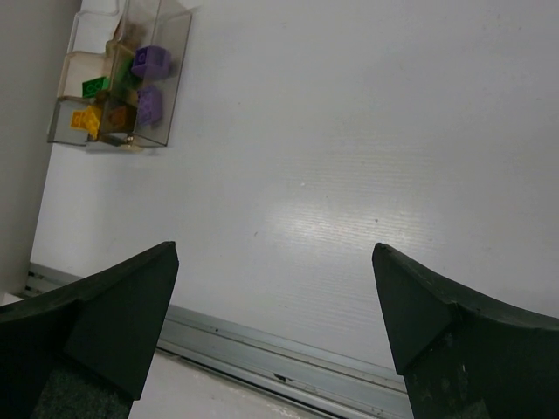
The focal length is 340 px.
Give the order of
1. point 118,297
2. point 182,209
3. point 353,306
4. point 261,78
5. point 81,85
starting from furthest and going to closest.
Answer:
point 81,85
point 182,209
point 261,78
point 353,306
point 118,297

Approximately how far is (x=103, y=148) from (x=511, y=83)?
23.37 inches

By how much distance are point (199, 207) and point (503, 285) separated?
1.172 ft

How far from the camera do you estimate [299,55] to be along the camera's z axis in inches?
16.53

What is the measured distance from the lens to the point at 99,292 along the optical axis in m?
0.089

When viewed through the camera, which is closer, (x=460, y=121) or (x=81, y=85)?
(x=460, y=121)

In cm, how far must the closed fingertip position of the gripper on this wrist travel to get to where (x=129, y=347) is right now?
6.6

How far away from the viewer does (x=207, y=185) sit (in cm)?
46.5

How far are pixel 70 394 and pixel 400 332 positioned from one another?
0.095 metres

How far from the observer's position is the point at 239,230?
42.5cm

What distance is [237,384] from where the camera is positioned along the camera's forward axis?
394 mm

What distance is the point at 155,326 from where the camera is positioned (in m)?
0.127

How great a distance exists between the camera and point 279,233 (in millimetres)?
395

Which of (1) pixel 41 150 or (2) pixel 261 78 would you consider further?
(1) pixel 41 150

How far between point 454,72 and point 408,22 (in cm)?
7.9

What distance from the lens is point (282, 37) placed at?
43.8cm

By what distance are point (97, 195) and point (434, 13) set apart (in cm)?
57.4

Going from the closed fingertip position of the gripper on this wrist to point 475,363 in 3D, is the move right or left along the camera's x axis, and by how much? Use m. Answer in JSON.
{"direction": "right", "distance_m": 0.043}

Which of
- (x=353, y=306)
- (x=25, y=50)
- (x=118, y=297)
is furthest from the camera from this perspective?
(x=25, y=50)

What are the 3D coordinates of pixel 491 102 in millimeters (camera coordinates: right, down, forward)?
(182, -93, 303)

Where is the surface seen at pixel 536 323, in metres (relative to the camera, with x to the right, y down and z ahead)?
(0.048, 0.022, 0.065)

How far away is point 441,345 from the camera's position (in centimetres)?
8.3

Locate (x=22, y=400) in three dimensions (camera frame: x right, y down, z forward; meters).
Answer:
(-0.053, 0.038, 0.068)

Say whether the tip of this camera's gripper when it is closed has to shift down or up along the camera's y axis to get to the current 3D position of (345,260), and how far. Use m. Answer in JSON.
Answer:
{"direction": "down", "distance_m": 0.036}

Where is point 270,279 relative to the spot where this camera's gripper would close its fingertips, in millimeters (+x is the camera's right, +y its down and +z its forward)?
(-13, 64, 243)

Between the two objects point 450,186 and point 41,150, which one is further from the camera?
point 41,150

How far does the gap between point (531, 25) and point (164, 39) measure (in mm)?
463
